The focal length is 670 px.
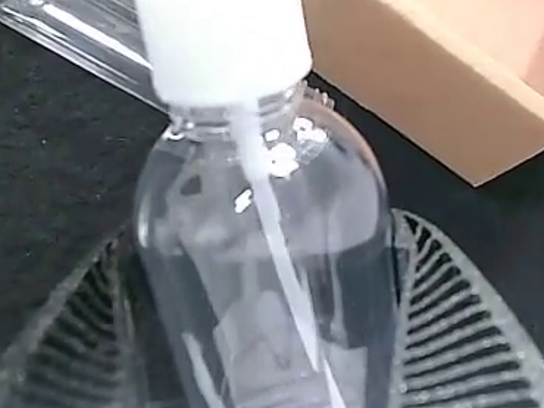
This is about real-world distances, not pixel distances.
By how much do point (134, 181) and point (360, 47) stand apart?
3.41 inches

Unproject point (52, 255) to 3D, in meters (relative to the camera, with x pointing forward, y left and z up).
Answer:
(0.201, 0.064, -0.015)

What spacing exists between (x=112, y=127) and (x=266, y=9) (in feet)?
0.471

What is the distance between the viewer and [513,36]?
27.9 centimetres

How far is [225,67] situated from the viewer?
84 millimetres

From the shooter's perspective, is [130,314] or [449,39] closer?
[130,314]

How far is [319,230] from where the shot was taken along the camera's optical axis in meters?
0.094

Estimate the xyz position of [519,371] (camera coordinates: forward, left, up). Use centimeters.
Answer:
(9.0, -3.3, -2.2)

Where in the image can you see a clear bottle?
(262, 290)

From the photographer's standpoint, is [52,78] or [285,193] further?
[52,78]

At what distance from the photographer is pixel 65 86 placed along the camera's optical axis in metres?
0.218

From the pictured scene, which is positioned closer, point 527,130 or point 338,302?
point 338,302

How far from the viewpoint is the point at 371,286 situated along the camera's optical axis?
3.94 inches

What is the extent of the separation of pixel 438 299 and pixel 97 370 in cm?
5.1

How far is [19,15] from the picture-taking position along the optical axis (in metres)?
0.206

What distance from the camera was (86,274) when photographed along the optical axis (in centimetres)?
10.9

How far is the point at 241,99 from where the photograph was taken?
0.087 meters

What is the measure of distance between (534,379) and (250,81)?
54 millimetres
